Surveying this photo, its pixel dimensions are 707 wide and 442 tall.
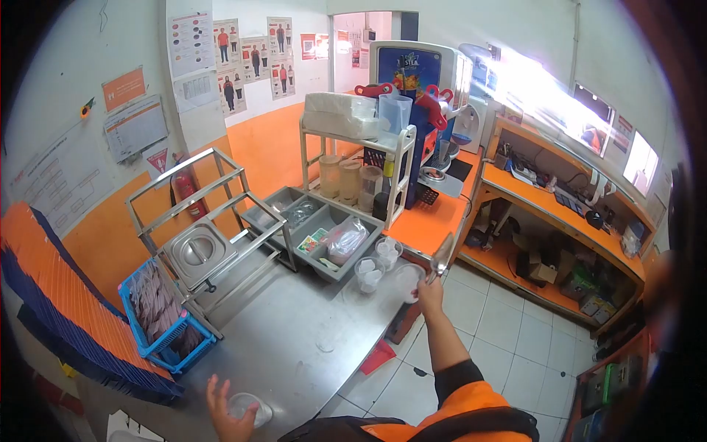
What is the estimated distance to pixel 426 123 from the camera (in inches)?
27.61

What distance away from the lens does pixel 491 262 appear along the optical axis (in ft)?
4.92

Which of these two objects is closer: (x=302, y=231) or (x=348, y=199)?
(x=302, y=231)

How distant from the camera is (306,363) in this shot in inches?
20.38

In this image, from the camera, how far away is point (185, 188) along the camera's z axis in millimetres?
1303

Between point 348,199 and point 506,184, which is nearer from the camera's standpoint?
point 348,199

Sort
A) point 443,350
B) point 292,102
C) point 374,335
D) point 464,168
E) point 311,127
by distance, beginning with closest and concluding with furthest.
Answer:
point 443,350 < point 374,335 < point 311,127 < point 464,168 < point 292,102

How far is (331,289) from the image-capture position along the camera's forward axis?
0.70 m

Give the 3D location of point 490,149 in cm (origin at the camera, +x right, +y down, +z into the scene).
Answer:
(109.5, -51.2, 131.1)

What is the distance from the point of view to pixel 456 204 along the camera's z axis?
95.3 cm

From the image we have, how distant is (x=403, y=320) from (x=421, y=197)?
0.64 metres

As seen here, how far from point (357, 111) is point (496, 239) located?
176.8cm

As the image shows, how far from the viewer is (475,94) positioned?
1219mm

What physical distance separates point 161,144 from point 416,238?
157.5 centimetres

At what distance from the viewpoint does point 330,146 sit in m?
2.72

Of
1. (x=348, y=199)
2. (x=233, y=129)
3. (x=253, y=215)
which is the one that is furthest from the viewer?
(x=233, y=129)

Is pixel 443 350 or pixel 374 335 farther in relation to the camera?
pixel 374 335

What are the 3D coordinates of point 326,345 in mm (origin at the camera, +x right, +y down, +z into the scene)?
(-34, 349, 560)

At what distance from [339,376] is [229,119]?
5.624 feet

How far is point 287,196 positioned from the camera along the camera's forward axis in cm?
99.3

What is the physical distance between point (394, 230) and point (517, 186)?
92.9 centimetres

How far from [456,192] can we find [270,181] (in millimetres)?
1962

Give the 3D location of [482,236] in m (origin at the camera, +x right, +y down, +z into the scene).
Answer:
(1.160, 0.130, 1.562)
